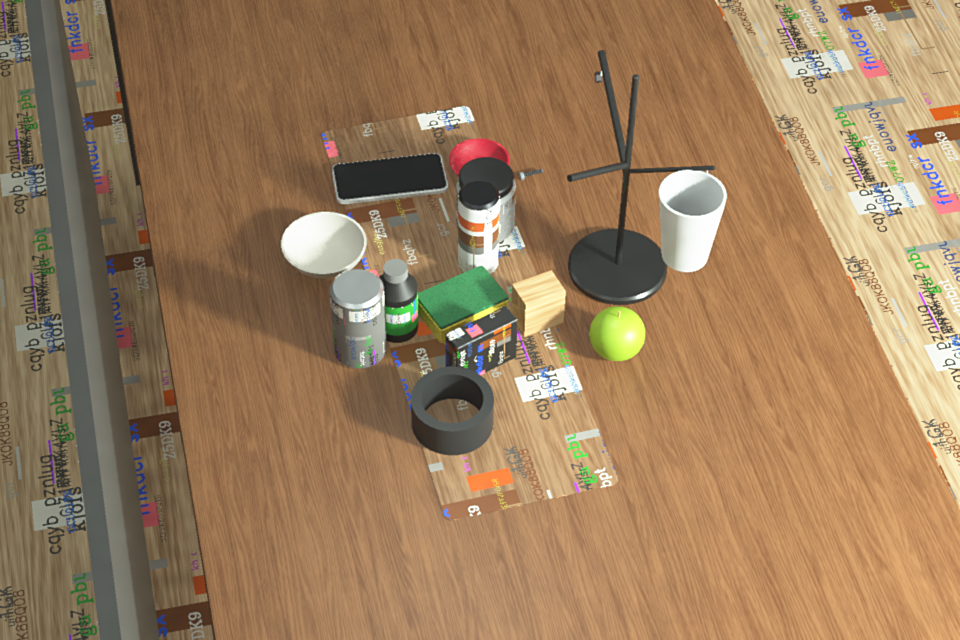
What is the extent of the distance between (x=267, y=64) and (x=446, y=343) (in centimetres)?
64.6

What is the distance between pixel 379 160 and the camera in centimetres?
268.4

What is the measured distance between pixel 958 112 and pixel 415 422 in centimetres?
181.8

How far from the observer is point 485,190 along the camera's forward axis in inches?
97.27

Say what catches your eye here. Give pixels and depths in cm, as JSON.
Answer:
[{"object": "box", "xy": [483, 342], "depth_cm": 239.7}]

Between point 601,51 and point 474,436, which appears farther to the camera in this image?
point 601,51

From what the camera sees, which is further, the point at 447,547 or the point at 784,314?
the point at 784,314

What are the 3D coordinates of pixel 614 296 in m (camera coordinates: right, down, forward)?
(0.175, -0.031, 2.516)

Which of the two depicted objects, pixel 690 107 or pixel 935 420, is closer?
pixel 690 107

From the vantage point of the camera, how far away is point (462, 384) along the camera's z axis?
2.392m

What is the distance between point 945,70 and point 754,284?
4.867 feet

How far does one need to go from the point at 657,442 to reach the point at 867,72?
169.2 cm

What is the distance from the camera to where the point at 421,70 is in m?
2.823

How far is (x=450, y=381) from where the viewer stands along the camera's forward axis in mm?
2391

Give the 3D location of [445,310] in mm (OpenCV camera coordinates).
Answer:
(-44, -12, 2469)

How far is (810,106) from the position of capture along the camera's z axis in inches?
148.59

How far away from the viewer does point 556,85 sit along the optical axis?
2.805 meters

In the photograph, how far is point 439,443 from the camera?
2.344 metres
